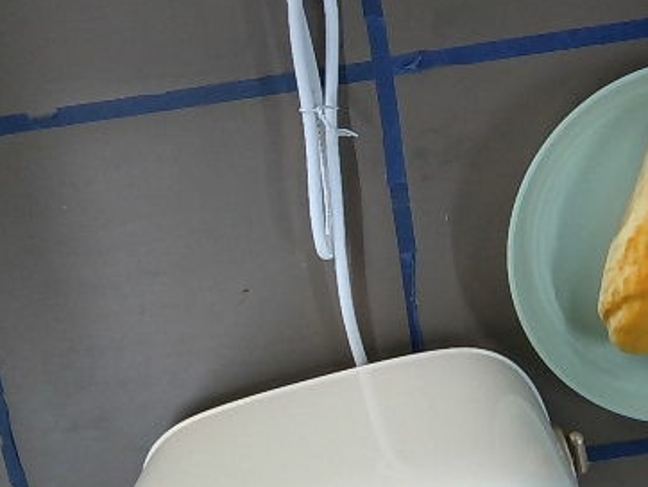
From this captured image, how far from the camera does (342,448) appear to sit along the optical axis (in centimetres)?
37.5

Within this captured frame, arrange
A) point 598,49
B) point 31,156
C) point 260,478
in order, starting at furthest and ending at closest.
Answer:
point 31,156 → point 598,49 → point 260,478

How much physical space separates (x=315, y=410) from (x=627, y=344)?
0.558ft

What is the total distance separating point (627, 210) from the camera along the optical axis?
44.2 cm

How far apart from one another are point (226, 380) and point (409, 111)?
0.185 m

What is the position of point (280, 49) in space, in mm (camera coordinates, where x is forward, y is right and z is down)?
(442, -23, -103)

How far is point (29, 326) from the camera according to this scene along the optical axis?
0.485m

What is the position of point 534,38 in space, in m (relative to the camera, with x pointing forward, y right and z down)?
(0.431, 0.112, -0.109)

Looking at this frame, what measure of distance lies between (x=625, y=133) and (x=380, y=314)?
168 millimetres

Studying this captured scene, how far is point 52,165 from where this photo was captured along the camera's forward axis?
0.464m

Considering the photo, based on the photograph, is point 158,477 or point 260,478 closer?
point 260,478

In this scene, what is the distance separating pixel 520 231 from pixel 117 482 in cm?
27.8

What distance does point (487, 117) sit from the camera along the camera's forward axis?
1.449 ft

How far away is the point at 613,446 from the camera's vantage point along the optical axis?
477 mm

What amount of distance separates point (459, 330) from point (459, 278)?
0.031m

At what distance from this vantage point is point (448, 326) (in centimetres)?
46.8

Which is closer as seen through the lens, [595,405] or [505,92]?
[505,92]

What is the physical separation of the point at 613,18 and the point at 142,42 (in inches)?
9.79

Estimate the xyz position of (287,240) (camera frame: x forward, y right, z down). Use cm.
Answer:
(46.4, -2.0, -0.1)

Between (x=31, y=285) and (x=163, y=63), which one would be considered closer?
(x=163, y=63)

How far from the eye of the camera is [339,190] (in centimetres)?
44.4

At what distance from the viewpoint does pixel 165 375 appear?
1.593 ft

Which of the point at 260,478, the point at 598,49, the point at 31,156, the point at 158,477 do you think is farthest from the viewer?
the point at 31,156
